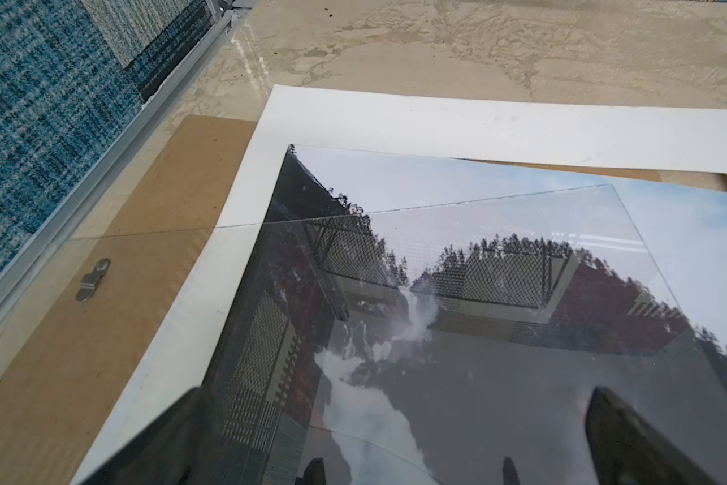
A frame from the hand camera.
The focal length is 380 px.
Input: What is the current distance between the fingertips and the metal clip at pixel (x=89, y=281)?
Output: 7.4 inches
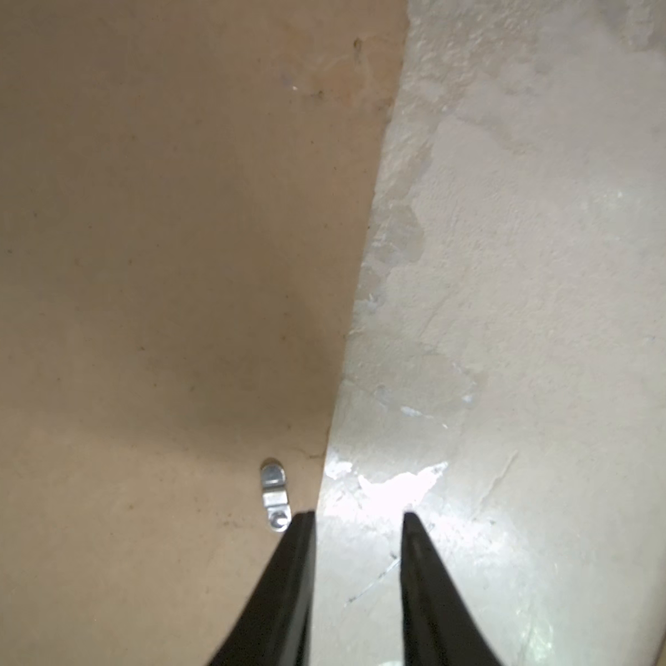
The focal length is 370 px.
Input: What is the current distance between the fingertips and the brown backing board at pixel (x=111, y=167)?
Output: 4.9 inches
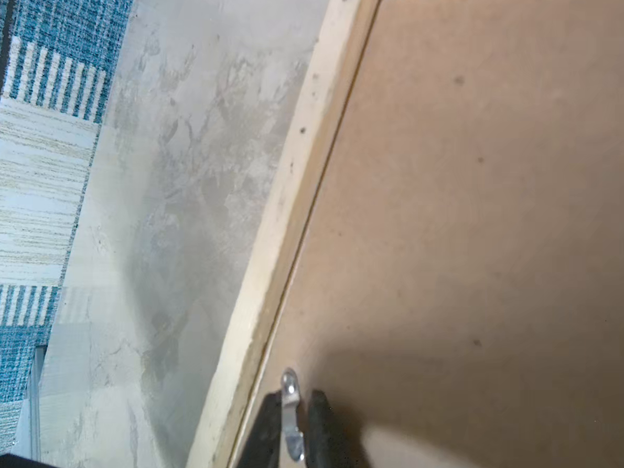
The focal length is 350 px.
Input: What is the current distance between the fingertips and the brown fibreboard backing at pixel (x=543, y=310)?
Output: 2.6 inches
